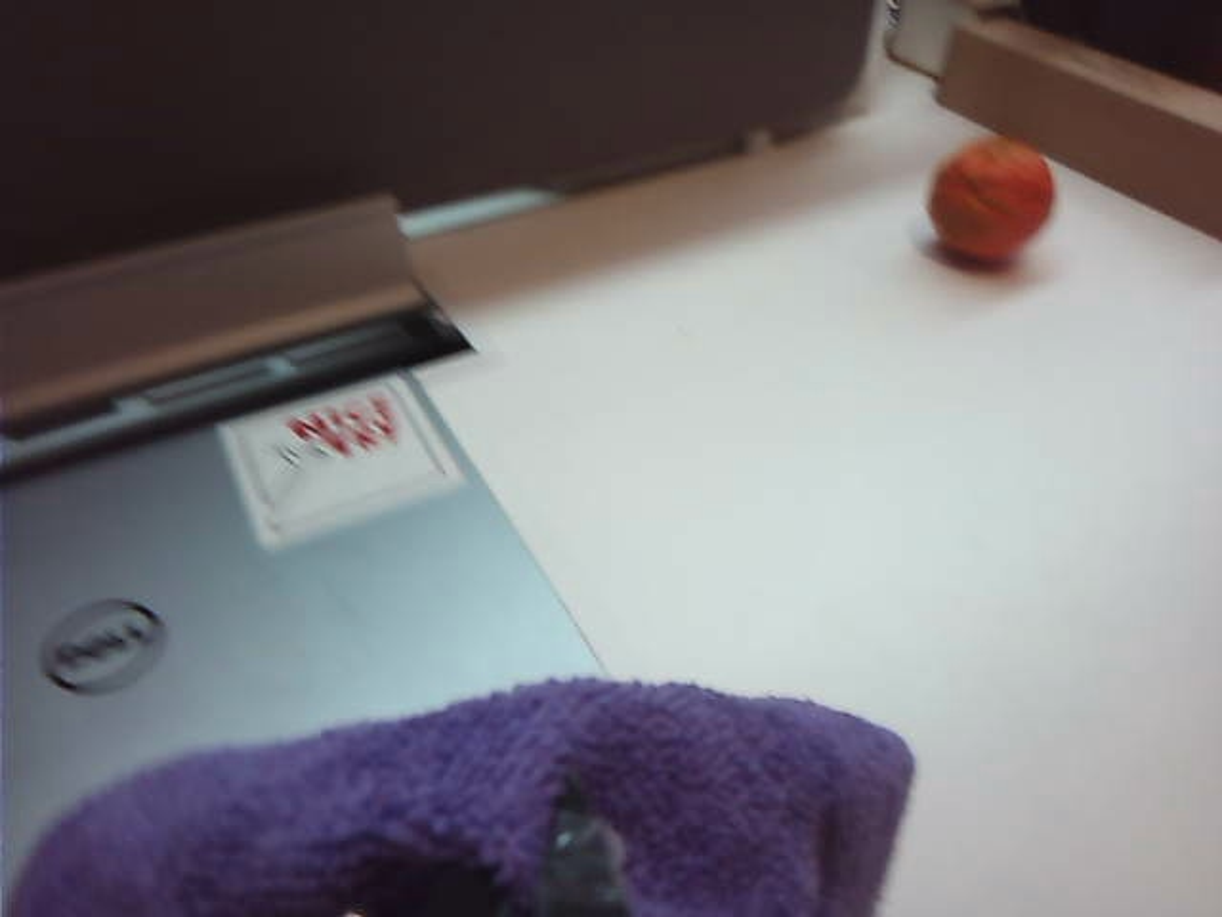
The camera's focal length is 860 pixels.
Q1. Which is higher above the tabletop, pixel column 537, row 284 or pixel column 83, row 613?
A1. It's pixel column 83, row 613.

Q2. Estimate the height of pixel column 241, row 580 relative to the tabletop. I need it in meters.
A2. It's 0.02 m up.

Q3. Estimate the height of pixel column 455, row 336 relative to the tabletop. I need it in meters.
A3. Its height is 0.00 m.

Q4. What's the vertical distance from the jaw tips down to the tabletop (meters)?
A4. The drop is 0.21 m.

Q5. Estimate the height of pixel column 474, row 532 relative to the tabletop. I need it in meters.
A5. It's 0.02 m up.

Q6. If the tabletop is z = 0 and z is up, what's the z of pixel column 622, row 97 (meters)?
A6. Its height is 0.07 m.

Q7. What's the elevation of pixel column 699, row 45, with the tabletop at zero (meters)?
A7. It's 0.10 m up.

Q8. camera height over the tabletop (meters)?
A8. The camera is at 0.30 m.

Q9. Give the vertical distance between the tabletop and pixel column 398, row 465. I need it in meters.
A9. It's 0.02 m up.

